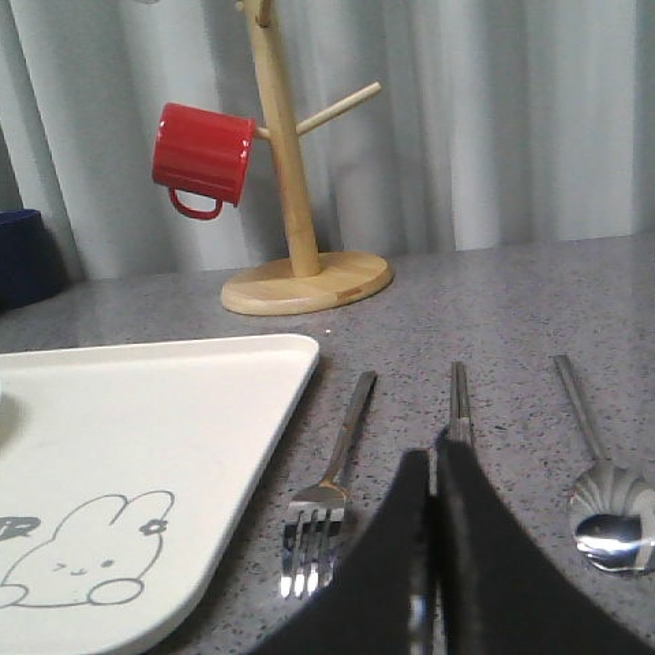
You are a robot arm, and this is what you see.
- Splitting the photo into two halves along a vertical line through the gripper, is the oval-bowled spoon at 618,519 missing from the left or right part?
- Left.
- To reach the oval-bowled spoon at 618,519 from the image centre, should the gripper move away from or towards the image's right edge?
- Towards.
